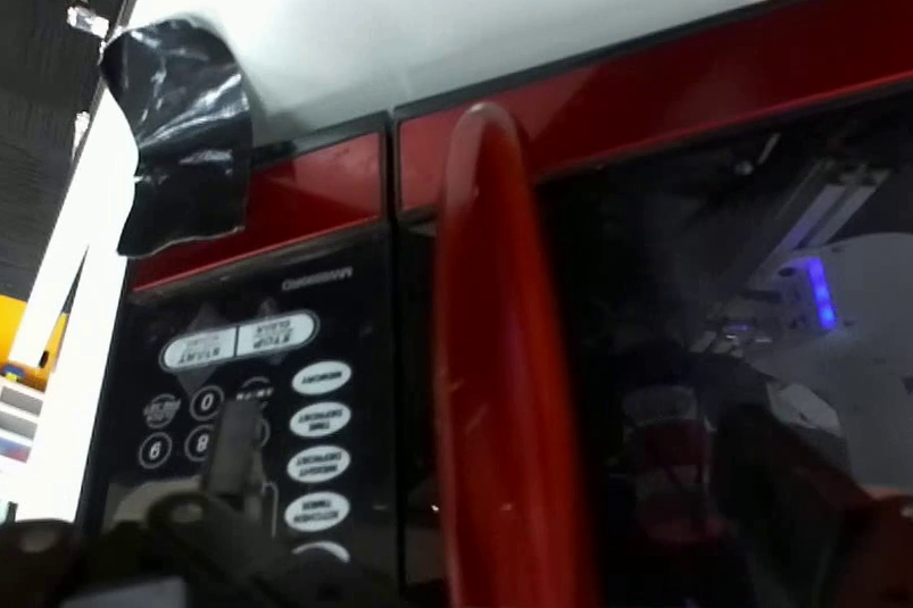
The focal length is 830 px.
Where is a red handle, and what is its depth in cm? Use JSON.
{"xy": [514, 508], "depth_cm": 16.0}
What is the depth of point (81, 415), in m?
0.482
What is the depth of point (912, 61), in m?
0.190
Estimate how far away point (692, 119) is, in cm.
20.9
